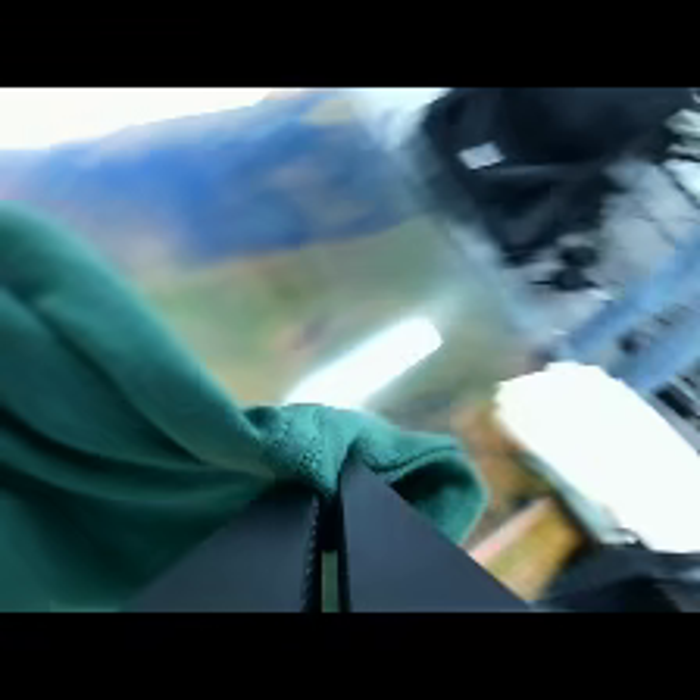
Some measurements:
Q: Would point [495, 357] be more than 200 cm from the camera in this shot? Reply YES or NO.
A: NO
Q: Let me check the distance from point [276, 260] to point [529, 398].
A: My estimate is 36.8 cm.
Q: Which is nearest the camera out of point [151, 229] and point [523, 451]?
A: It's point [151, 229].
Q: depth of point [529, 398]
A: 95.5 cm from the camera.
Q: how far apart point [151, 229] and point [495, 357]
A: Estimated: 50.4 cm.
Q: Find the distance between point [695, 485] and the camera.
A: 92.9 cm from the camera.
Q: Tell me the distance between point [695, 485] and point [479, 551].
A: Roughly 30.0 cm.
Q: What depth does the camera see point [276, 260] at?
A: Maybe 85.8 cm.
